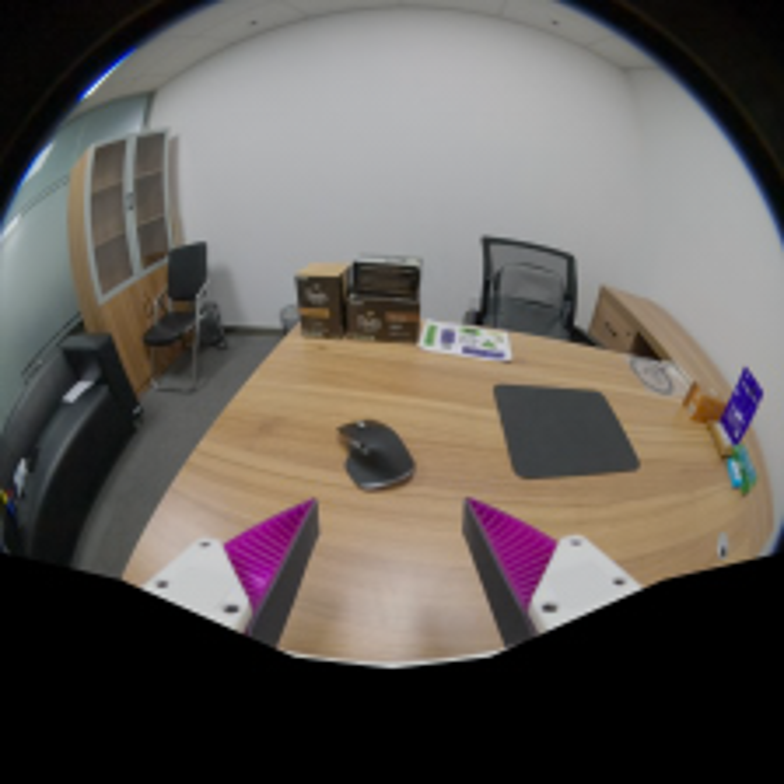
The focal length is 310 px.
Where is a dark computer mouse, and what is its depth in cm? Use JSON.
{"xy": [379, 460], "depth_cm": 37.7}
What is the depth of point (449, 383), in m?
0.539
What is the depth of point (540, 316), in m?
0.997
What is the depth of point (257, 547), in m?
0.103
